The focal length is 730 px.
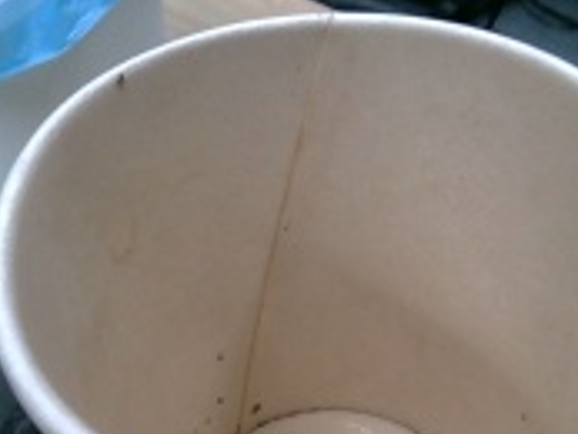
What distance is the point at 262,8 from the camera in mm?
611

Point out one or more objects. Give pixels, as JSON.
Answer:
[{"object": "cup", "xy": [345, 332]}]

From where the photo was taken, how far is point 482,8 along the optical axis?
1879mm

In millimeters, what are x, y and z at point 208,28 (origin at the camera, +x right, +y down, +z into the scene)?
(-64, -149, 591)

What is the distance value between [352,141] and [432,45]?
2.2 centimetres

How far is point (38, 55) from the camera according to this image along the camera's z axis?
0.282 m

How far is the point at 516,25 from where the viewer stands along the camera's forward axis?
1906 mm

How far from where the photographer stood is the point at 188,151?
102 millimetres

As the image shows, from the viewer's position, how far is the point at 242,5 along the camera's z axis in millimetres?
616

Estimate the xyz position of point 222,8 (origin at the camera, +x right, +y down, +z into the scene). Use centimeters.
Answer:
(-5.5, -17.1, 61.3)

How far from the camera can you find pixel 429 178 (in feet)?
0.360

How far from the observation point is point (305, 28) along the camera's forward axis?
99 mm
